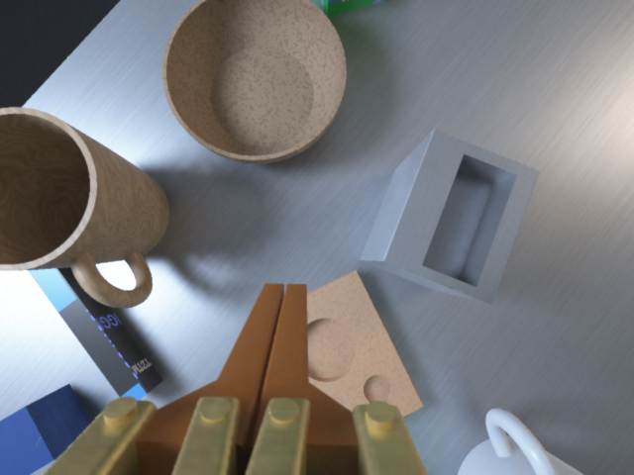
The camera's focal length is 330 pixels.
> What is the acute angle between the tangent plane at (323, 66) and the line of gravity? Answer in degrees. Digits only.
40
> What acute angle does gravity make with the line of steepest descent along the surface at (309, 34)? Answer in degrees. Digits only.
30
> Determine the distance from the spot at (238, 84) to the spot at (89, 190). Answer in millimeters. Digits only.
130
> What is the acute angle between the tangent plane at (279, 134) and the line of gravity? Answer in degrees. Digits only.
90
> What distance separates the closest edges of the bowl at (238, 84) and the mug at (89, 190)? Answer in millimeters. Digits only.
38
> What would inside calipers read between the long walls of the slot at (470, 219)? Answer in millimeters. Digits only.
29
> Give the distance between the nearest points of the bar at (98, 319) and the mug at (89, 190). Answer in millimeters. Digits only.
11
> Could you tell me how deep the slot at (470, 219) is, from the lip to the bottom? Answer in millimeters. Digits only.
23
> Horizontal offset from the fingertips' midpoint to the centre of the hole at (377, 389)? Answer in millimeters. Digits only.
87
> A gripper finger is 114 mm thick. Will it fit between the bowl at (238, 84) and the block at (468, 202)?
no
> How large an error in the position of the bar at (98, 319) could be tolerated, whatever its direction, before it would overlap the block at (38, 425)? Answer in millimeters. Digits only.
36
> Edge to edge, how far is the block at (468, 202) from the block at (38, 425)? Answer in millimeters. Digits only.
219
